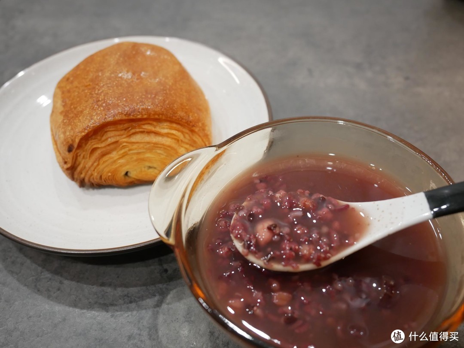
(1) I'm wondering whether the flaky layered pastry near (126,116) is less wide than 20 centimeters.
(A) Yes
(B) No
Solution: (A)
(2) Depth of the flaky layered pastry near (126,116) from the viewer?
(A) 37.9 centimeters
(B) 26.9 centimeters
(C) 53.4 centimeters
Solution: (A)
